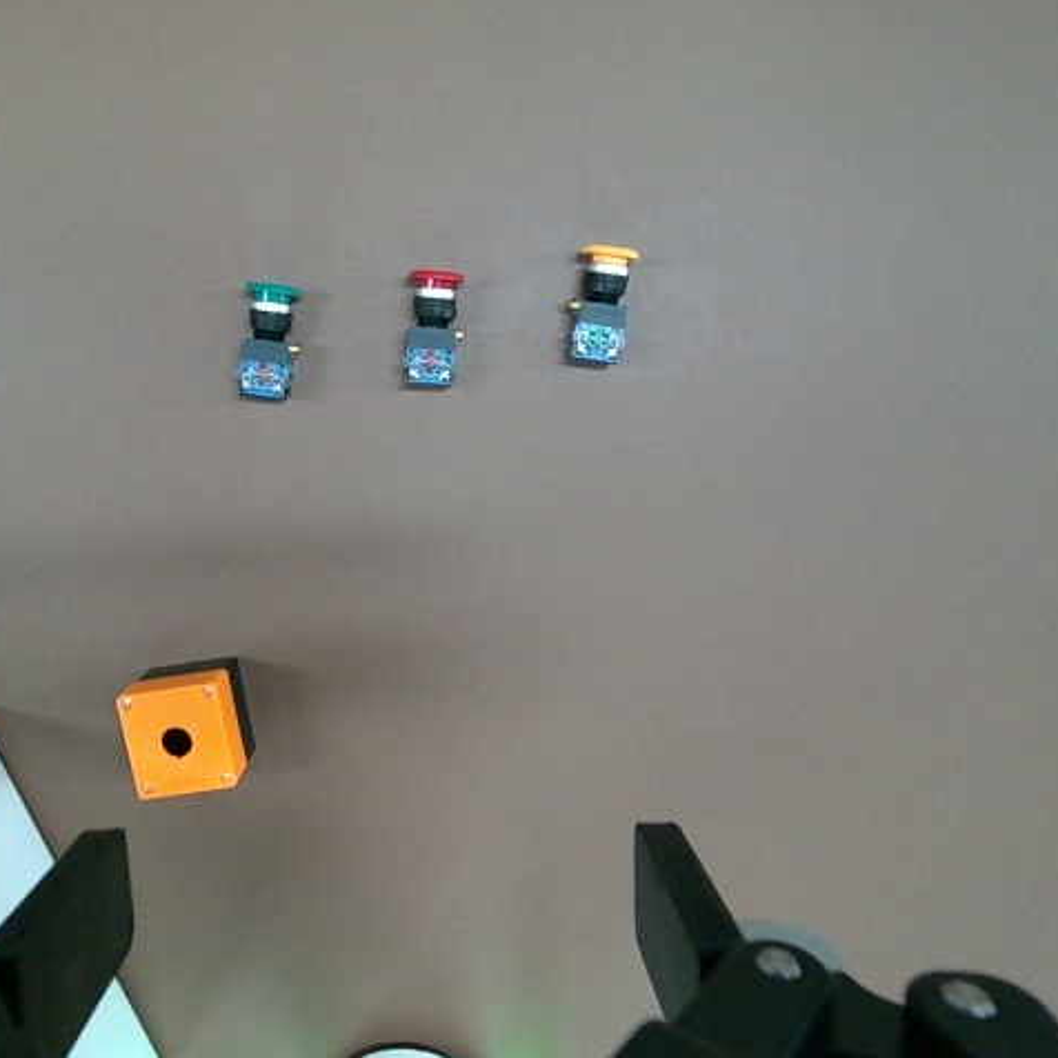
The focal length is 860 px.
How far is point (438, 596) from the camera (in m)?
0.65
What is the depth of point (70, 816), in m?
0.68
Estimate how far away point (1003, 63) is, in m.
0.58
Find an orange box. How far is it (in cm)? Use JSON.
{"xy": [183, 714], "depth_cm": 59.8}
